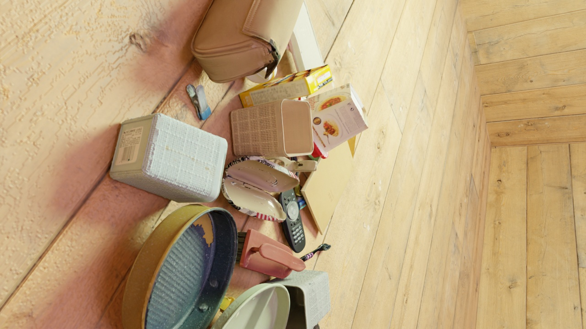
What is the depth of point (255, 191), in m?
0.663
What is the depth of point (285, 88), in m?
0.698
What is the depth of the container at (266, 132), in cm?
69.9
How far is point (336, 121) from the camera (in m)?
0.775
